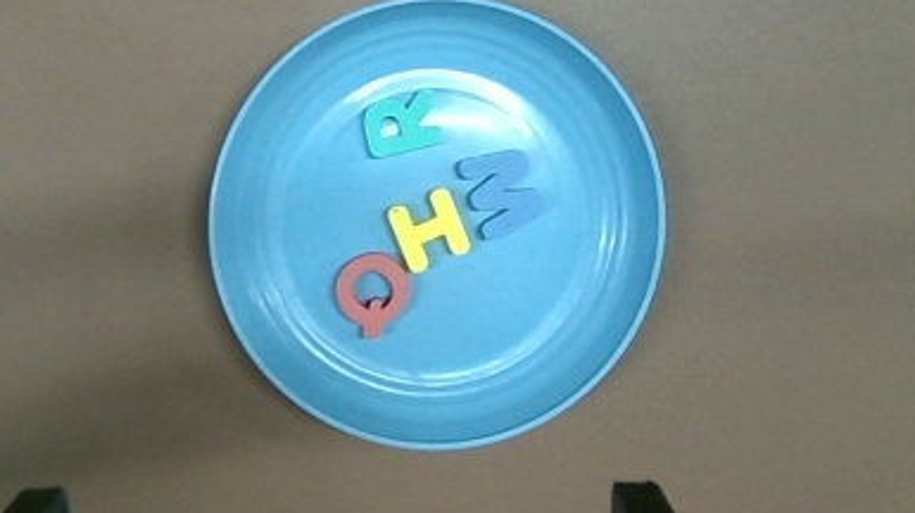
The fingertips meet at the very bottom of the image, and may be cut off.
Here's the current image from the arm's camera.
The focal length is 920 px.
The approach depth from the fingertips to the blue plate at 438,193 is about twenty-five centimetres.
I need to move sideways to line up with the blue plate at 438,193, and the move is three centimetres to the right.
